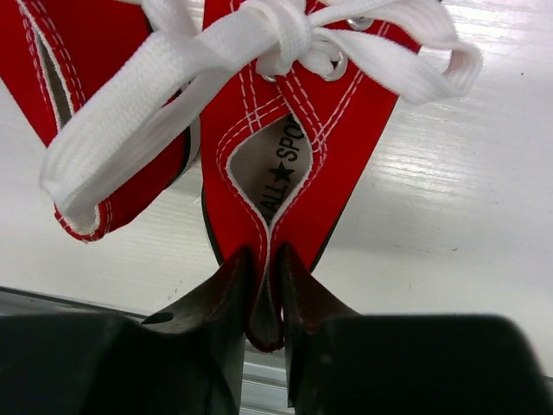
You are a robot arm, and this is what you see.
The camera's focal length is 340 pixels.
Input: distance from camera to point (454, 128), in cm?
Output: ~15.5 centimeters.
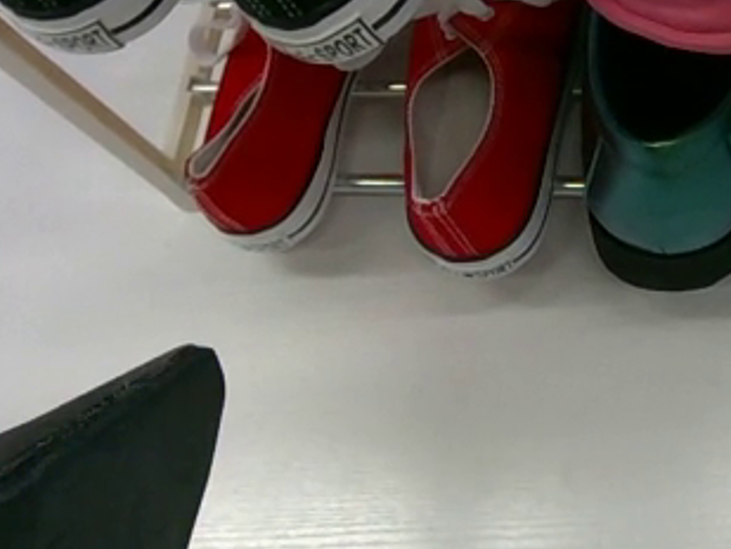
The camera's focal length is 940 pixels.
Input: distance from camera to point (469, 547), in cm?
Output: ~42.5 centimeters.
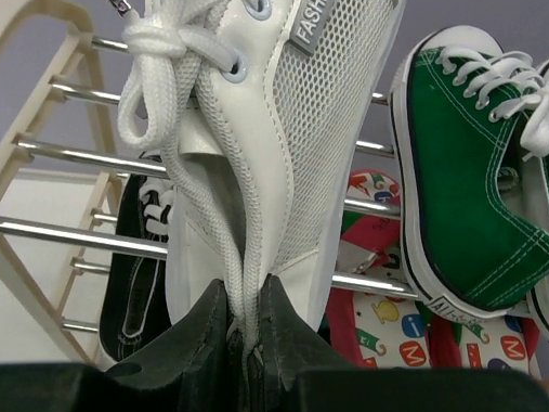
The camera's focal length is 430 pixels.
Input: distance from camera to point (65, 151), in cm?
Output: ~26.1 centimeters.
